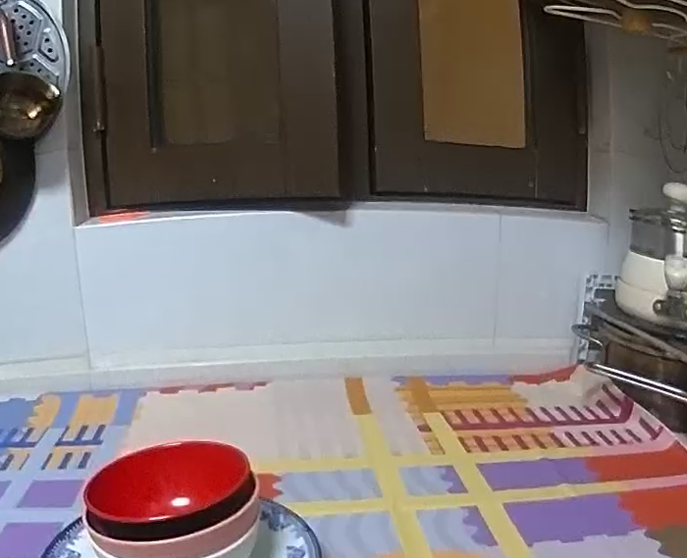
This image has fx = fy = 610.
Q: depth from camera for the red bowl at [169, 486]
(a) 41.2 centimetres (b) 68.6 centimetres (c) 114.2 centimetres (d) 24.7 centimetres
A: (a) 41.2 centimetres
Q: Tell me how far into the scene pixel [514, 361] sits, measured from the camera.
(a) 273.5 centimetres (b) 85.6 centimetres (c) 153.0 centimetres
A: (b) 85.6 centimetres
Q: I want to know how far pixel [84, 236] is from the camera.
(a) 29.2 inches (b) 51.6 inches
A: (a) 29.2 inches
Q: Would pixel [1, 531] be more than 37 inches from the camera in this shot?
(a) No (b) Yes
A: (a) No
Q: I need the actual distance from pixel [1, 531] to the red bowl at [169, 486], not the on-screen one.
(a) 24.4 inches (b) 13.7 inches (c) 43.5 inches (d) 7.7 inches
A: (d) 7.7 inches
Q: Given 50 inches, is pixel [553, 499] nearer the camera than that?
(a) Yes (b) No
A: (a) Yes
